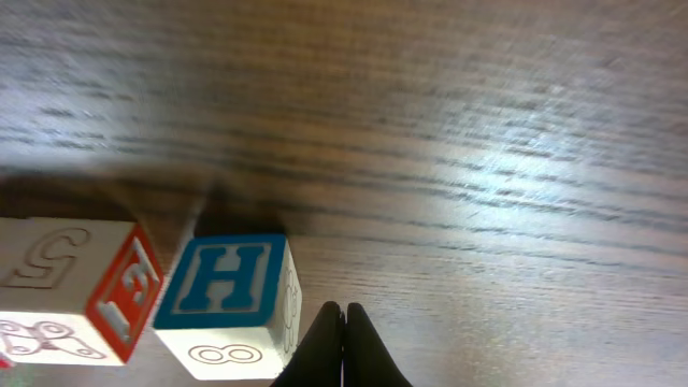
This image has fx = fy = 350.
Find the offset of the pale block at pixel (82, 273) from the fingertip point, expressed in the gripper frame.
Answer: 6 cm to the left, 2 cm up and 0 cm back
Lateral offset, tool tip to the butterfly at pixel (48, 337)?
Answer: 7 cm to the left
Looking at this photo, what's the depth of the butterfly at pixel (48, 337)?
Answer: 8 cm
